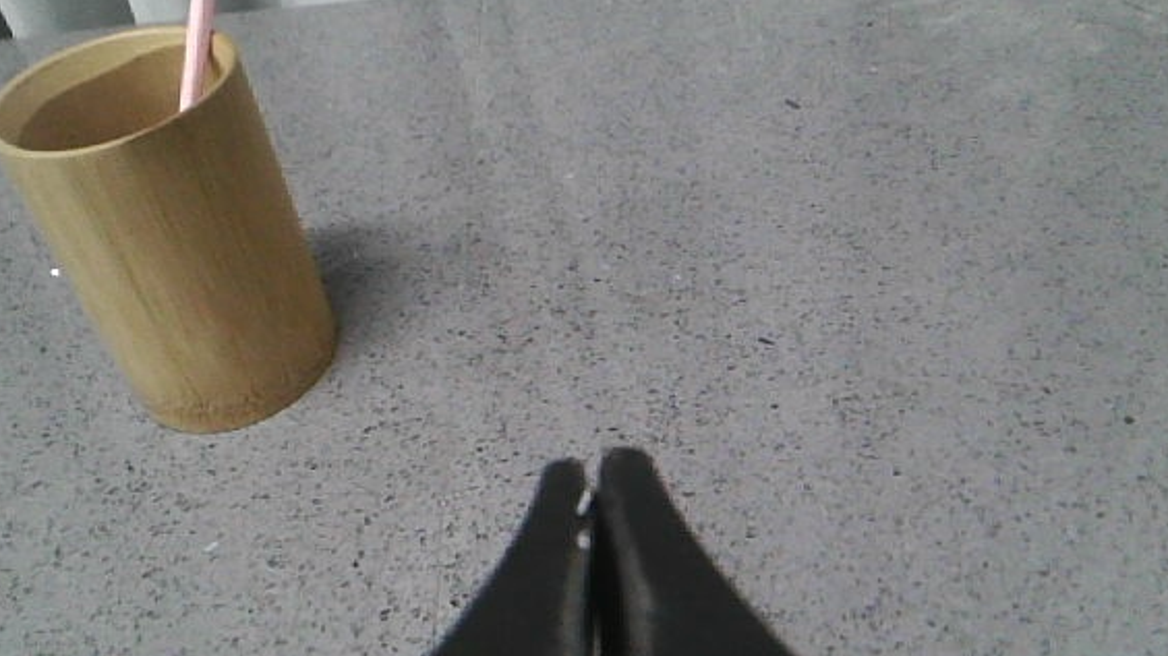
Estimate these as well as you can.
Tip to tip, the bamboo holder seen at [166, 214] measures about 0.15 m.
From where the picture was taken, the bamboo holder seen at [166, 214] is about 0.32 m away.
